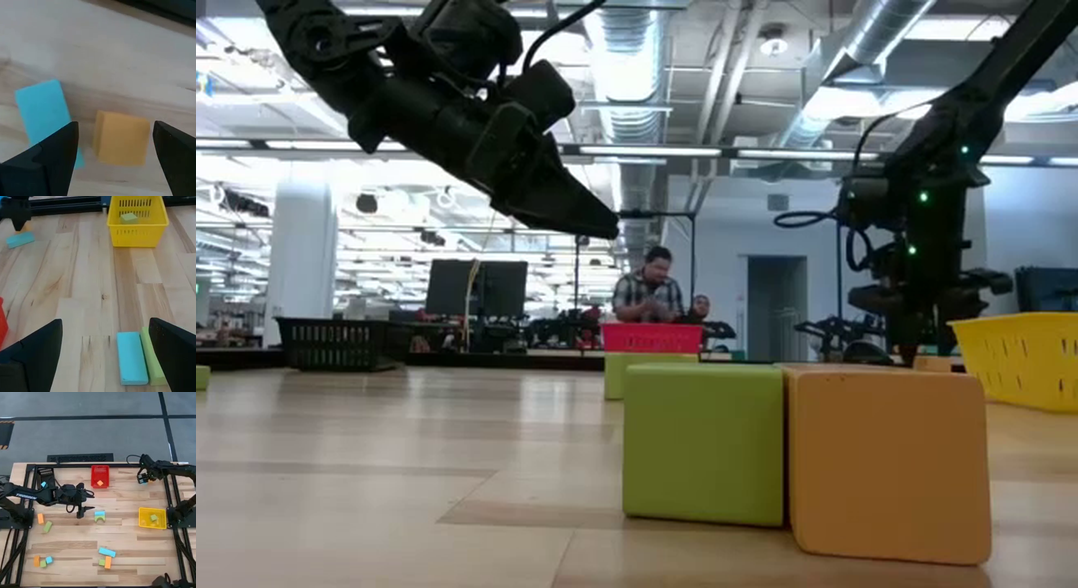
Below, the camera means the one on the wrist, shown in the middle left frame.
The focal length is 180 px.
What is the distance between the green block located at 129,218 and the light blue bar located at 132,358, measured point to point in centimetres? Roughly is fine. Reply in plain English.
They're about 31 cm apart.

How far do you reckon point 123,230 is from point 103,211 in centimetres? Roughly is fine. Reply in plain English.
About 20 cm.

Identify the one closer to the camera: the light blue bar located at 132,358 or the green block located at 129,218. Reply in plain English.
The closer one is the light blue bar.

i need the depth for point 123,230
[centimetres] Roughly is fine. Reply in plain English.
About 34 cm from the camera.

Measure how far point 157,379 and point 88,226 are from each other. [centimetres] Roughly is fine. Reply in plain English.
About 38 cm, straight-line.

